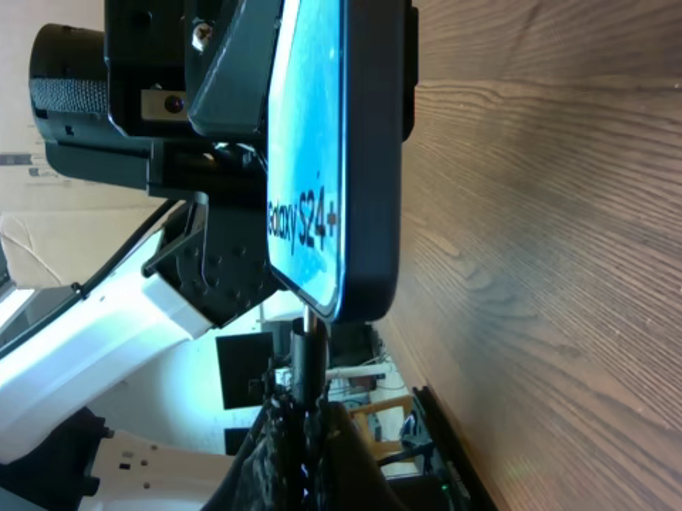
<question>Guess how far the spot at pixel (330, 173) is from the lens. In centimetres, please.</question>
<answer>about 6.0 centimetres</answer>
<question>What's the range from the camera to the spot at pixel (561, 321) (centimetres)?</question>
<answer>about 31.4 centimetres</answer>
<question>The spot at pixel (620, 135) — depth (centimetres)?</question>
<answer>about 25.4 centimetres</answer>
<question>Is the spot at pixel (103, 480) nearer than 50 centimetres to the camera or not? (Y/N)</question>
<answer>Y</answer>
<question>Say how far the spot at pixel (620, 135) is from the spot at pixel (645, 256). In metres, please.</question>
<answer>about 0.066 metres</answer>
